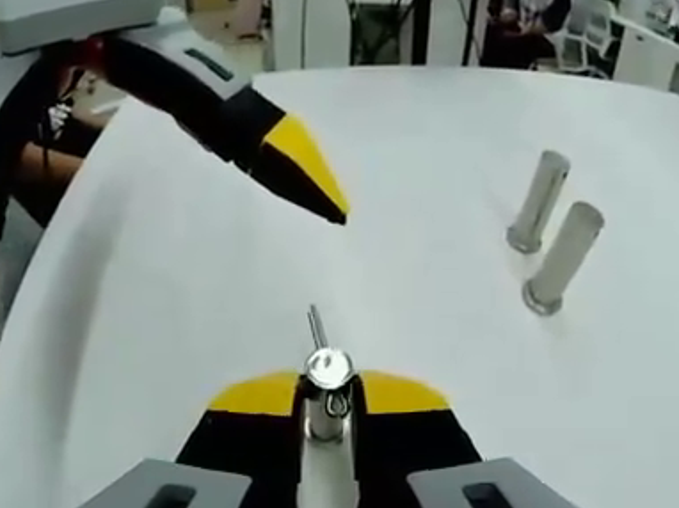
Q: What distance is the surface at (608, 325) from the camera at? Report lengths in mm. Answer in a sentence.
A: The estimated depth of the surface at (608, 325) from the camera is 180 millimeters.
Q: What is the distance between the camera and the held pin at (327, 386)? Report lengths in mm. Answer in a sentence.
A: The range from the camera to the held pin at (327, 386) is 100 millimeters.
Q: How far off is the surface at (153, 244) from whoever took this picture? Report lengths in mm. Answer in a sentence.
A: The surface at (153, 244) has a depth from the camera of 219 millimeters.
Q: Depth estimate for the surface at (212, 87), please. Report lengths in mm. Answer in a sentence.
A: The depth of the surface at (212, 87) is 136 millimeters.
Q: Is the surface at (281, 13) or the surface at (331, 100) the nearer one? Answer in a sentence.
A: Of the two, the surface at (281, 13) and the surface at (331, 100), the one nearest the camera is the surface at (331, 100).
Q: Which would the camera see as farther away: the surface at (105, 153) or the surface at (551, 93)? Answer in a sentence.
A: In terms of distance to the camera, between the surface at (105, 153) and the surface at (551, 93) the larger belongs to the surface at (551, 93).
